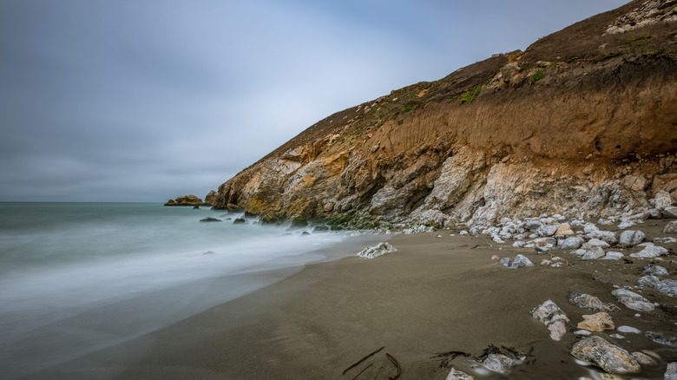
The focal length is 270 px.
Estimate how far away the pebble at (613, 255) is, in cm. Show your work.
Endpoints: (604, 255), (624, 256)
Actual span ≈ 29.3 cm
Span in pixels = √((624 - 604)² + (256 - 255)²) = 20 px
Distance from the camera = focal length · actual span / span in pixels = 270 · 29.3 / 20 = 395.6 cm
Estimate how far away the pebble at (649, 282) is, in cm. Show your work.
Endpoints: (636, 280), (659, 282)
Actual span ≈ 25.9 cm
Span in pixels = √((659 - 636)² + (282 - 280)²) = 23 px
Distance from the camera = focal length · actual span / span in pixels = 270 · 25.9 / 23 = 304.0 cm
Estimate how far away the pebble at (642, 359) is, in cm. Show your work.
Endpoints: (632, 352), (656, 364)
Actual span ≈ 19.4 cm
Span in pixels = √((656 - 632)² + (364 - 352)²) = 27 px
Distance from the camera = focal length · actual span / span in pixels = 270 · 19.4 / 27 = 194.0 cm
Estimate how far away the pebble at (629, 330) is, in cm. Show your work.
Endpoints: (616, 329), (641, 331)
Actual span ≈ 21.2 cm
Span in pixels = √((641 - 616)² + (331 - 329)²) = 25 px
Distance from the camera = focal length · actual span / span in pixels = 270 · 21.2 / 25 = 229.0 cm
